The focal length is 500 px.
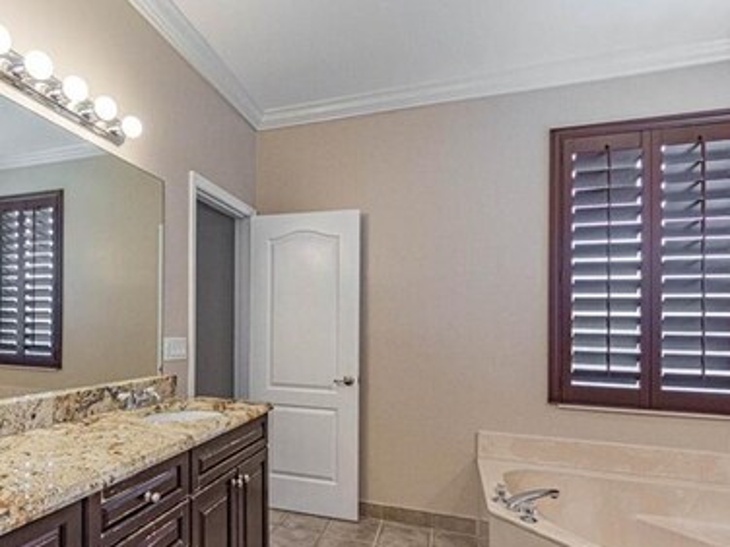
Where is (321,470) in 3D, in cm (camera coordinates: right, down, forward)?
(-30, 125, 309)

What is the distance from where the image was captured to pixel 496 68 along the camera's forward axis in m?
3.07

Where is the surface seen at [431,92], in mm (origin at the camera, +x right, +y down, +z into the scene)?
(371, -1108, 3199)

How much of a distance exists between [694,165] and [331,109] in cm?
202

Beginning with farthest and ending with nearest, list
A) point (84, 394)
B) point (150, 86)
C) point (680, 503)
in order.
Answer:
1. point (680, 503)
2. point (150, 86)
3. point (84, 394)

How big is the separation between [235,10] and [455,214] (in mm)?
1686

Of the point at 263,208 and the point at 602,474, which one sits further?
the point at 263,208

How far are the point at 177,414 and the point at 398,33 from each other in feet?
7.04

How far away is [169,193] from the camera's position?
229 cm

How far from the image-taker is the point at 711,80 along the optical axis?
9.64ft

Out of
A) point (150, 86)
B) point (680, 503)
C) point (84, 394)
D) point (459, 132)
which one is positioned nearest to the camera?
point (84, 394)

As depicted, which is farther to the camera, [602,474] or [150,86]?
[602,474]

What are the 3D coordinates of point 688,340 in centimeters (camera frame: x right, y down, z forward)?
(160, 35, 285)

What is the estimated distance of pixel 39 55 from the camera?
4.78 ft

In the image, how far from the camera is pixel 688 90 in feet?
9.70

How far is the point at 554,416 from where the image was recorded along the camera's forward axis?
2976 mm

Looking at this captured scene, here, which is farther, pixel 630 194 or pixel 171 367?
pixel 630 194

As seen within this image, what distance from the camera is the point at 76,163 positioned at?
170cm

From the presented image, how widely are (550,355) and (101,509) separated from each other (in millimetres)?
2504

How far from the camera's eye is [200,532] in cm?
156

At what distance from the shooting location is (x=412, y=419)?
313 centimetres

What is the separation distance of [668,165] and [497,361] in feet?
4.42

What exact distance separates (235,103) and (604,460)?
2.94m
